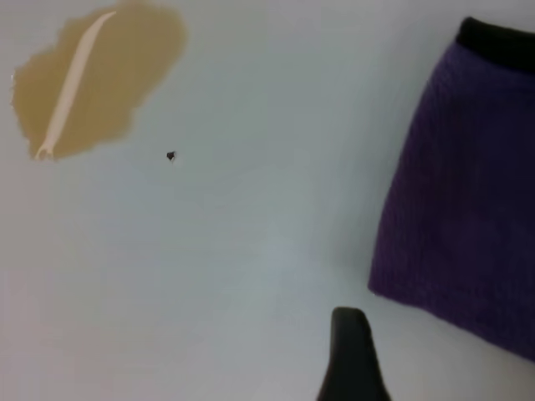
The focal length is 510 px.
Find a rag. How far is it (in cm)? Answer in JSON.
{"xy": [460, 192], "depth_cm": 20.0}
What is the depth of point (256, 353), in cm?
23.0
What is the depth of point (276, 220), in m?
0.226
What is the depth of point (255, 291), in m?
0.229
